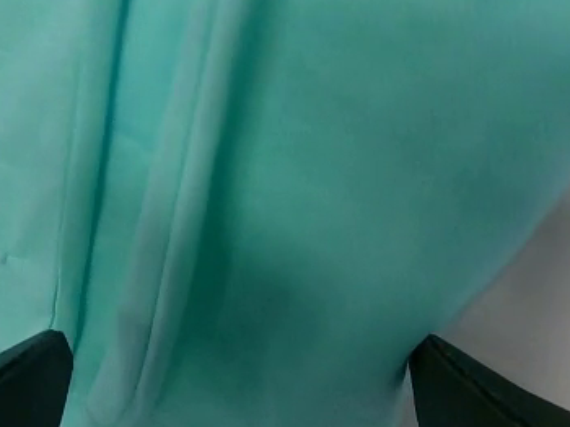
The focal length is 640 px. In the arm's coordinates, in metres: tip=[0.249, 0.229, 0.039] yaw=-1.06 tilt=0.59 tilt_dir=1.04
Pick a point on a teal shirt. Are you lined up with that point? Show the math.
Teal shirt: pixel (223, 127)
Going straight down, the gripper lands at: (269, 308)
Gap right in the image ≈ -0.012 m
Gap up in the image ≈ 0.047 m
Image right, in the arm's axes = (cos(yaw), sin(yaw)) = (cos(-1.06), sin(-1.06)) = (0.489, -0.872)
Image up, in the arm's axes = (-sin(yaw), cos(yaw)) = (0.872, 0.489)
Move = gap right * image right + gap up * image up = -0.012 * (0.489, -0.872) + 0.047 * (0.872, 0.489) = (0.035, 0.033) m
Goal = tip + move = (0.249, 0.229) + (0.035, 0.033) = (0.284, 0.262) m
Distance to move = sqrt(0.035^2 + 0.033^2) = 0.048 m
Lined up (within 0.02 m)? 0.048 >= 0.02, so no
